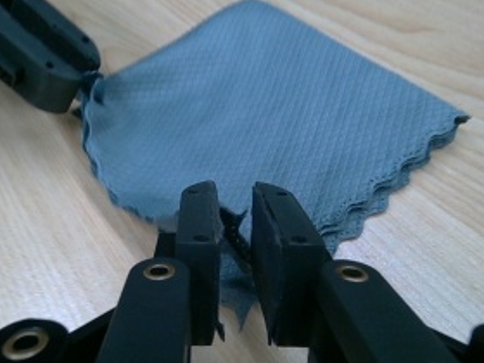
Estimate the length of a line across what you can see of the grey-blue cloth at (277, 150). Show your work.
Real span ~ 12.5 cm
Edges: (127, 68), (383, 209)
Span in the image = sqrt((383 - 127)**2 + (209 - 68)**2) = 292 px
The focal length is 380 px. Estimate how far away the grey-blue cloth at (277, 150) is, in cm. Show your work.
Depth = focal length * real span / span in the image = 380 * 12.5 / 292 = 16.3 cm
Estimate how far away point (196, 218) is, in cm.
8.0
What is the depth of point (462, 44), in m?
0.174
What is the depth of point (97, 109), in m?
0.162
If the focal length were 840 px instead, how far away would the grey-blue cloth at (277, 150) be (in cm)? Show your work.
Depth = focal length * real span / span in the image = 840 * 12.5 / 292 = 36.0 cm
